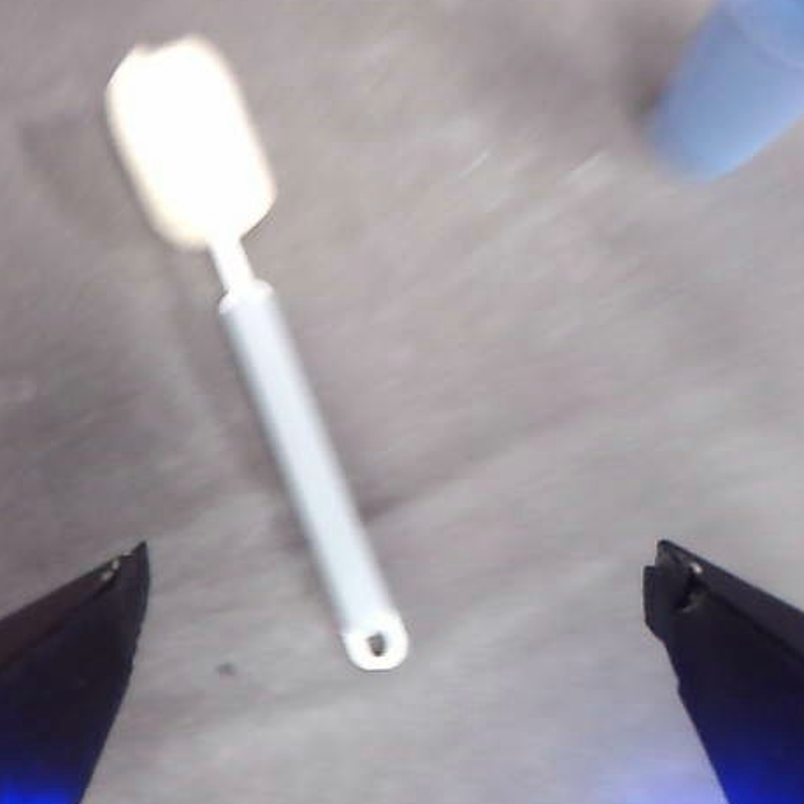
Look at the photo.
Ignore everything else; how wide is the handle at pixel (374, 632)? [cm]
2

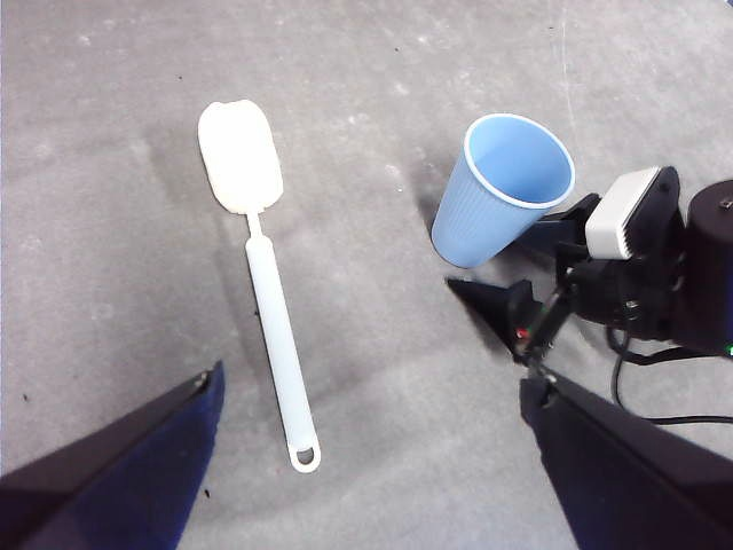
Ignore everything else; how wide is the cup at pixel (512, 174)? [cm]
7

